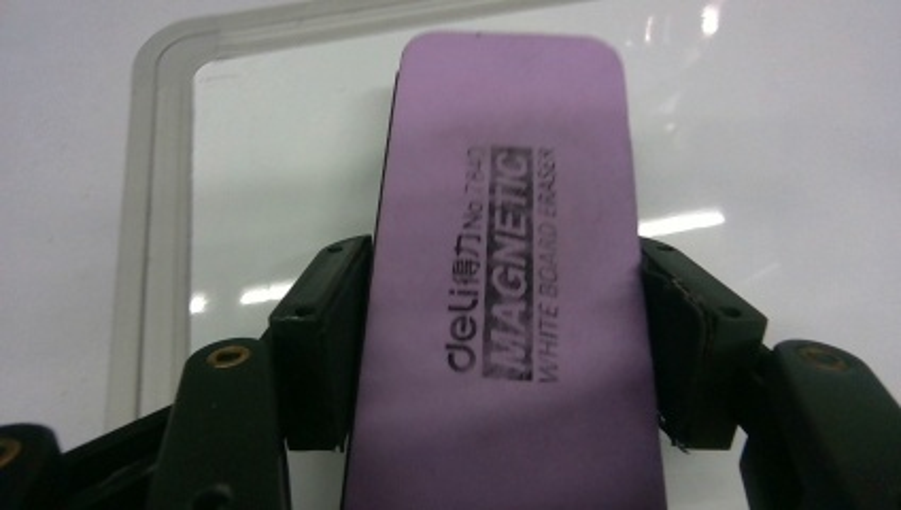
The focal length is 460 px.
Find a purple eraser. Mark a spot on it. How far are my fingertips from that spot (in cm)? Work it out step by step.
Where the fingertips would meet: pixel (489, 286), depth ~ 11.4 cm
Purple eraser: pixel (508, 411), depth ~ 7.5 cm
Forward = object depth - fingertip depth = 7.5 - 11.4 = -3.9 cm
Right of the fingertips ~ 0.0 cm
Down from the fingertips ~ 1.8 cm
Total distance = sqrt(forward**2 + right**2 + down**2) = sqrt((-3.9)**2 + 0.0**2 + 1.8**2) = 4.3 cm
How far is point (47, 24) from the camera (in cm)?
16.1
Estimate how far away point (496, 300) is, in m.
0.081
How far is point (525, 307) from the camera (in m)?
0.081
